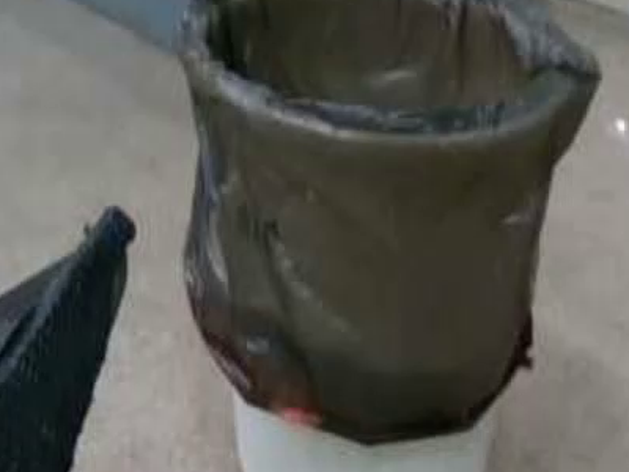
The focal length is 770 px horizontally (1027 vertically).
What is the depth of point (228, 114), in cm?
40.9
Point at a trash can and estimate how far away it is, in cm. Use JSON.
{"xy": [368, 254], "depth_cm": 42.3}
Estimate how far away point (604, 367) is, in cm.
72.2
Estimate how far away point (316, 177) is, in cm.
39.9
